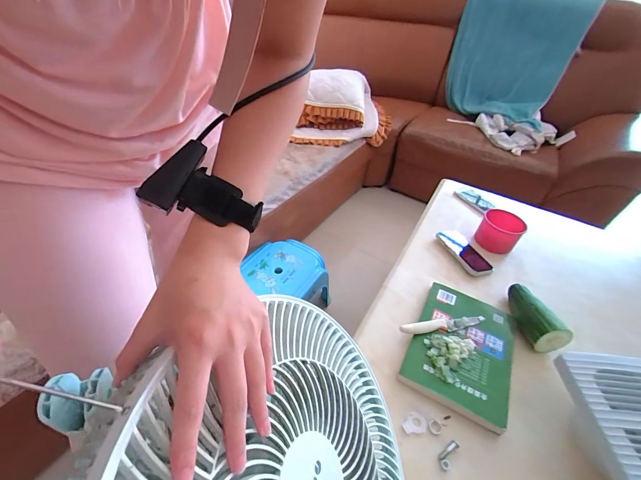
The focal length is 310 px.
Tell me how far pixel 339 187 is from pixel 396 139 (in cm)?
38.2

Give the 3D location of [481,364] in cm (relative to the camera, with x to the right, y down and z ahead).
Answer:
(26.9, 20.9, 51.8)

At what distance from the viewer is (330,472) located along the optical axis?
11.14 inches

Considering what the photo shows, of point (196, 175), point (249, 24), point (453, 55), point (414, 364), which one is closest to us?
point (249, 24)

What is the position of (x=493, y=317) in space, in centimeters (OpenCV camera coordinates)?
(32.8, 14.7, 58.9)

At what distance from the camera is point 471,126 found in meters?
1.511

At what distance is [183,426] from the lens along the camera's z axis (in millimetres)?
190

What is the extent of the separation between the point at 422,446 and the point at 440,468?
30 millimetres

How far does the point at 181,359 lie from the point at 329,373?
0.579 feet

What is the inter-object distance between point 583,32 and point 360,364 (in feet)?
5.105

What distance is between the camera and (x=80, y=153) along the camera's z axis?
29.2cm

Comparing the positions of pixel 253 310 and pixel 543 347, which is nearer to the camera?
pixel 253 310

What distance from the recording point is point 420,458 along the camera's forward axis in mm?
429

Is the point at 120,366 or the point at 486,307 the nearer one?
the point at 120,366

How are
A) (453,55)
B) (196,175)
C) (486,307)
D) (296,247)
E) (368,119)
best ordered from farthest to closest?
(453,55), (368,119), (296,247), (486,307), (196,175)

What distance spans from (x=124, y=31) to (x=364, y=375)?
427 mm

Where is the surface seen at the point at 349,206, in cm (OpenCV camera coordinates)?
(16.0, -18.9, 173.2)

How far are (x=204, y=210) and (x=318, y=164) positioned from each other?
37.82 inches

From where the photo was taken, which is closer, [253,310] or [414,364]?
[253,310]

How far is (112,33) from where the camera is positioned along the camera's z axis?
0.226 meters

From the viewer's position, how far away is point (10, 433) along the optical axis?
2.034 feet

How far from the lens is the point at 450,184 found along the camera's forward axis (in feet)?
3.327

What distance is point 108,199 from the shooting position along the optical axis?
1.108ft
